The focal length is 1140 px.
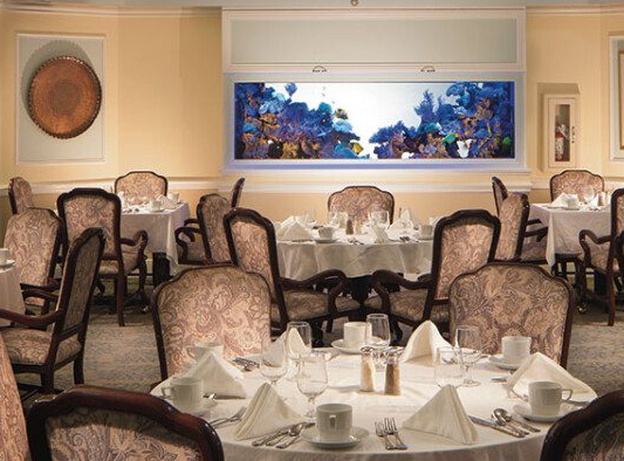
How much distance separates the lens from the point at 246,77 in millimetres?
11226

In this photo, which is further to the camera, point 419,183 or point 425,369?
point 419,183

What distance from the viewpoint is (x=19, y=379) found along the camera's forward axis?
23.5 feet

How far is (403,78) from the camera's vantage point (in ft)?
37.0

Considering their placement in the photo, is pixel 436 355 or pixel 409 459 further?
pixel 436 355

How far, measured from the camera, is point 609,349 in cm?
774

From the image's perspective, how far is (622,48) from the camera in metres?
11.1

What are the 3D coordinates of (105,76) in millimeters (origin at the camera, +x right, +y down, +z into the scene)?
(-2043, -1530, 11322)

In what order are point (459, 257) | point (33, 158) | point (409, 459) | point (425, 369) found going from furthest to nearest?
point (33, 158) > point (459, 257) > point (425, 369) > point (409, 459)

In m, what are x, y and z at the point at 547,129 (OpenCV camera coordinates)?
(2.39, -1.03, 11.46)

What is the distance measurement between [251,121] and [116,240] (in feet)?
9.76

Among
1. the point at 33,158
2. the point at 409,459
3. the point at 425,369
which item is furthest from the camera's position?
the point at 33,158

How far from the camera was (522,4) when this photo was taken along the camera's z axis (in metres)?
11.1

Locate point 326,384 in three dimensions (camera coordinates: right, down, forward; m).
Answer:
(0.05, 0.49, 3.61)

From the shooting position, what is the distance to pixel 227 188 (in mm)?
11358

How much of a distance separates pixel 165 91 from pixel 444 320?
5.80 meters

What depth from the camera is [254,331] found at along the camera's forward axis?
4.63 m

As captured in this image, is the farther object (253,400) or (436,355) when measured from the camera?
(436,355)

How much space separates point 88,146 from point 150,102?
76 centimetres

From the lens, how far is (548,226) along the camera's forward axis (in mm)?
9486

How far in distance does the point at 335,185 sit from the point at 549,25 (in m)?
2.70

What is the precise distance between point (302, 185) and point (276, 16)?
1685 millimetres

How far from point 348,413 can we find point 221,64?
337 inches
